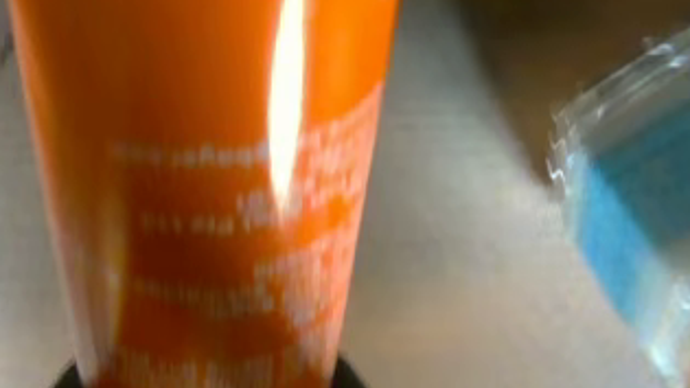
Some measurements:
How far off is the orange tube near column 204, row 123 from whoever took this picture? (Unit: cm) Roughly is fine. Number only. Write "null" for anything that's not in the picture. 5
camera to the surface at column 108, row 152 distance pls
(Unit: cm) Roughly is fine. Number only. 5
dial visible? no
